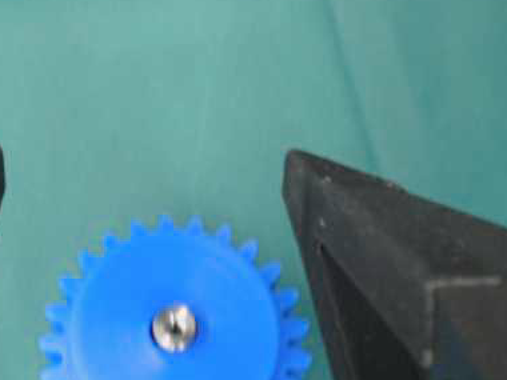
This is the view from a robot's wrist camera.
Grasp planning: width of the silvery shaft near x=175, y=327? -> 1.3 cm.
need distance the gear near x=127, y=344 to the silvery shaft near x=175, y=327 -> 1.4 cm.
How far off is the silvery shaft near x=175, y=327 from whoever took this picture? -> 23.9 cm.
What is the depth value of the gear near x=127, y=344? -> 24.0 cm.
